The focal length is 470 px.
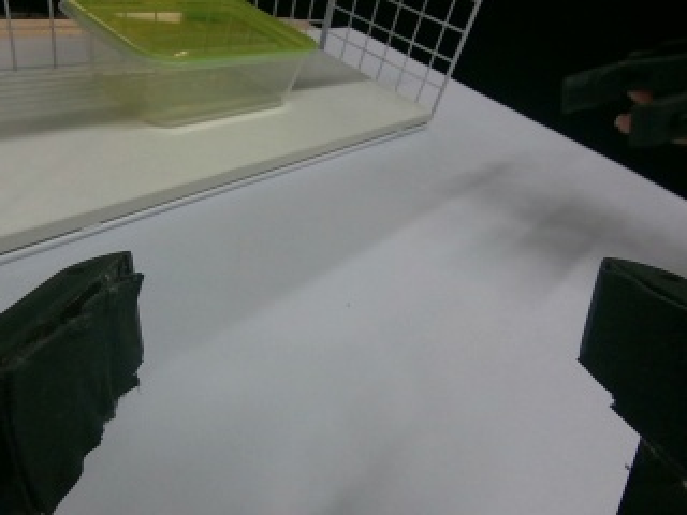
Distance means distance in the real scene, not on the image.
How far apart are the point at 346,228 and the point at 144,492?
18.8 cm

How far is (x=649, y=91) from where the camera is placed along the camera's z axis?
13.15 inches

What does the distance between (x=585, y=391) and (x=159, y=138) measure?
0.282 m

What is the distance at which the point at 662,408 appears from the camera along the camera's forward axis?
7.8 cm

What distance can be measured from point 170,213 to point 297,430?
143 mm

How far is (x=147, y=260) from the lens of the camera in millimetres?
225

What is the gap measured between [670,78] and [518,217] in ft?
0.434

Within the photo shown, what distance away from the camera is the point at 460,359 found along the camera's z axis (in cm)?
23.7

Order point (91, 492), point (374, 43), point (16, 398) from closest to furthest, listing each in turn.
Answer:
point (16, 398), point (91, 492), point (374, 43)

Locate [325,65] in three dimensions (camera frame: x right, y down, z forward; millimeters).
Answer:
(-19, -197, 478)

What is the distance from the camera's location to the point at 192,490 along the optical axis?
15.3 centimetres

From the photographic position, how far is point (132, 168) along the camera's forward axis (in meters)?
0.255

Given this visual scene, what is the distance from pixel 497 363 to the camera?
243 mm

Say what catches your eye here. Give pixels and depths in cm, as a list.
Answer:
- box (194, 54): 27.0 cm

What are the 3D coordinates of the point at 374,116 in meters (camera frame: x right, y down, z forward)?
(0.027, -0.123, 0.410)

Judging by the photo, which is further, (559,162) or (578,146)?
(578,146)

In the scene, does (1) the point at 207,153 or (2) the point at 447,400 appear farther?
(1) the point at 207,153

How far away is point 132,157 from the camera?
262 millimetres
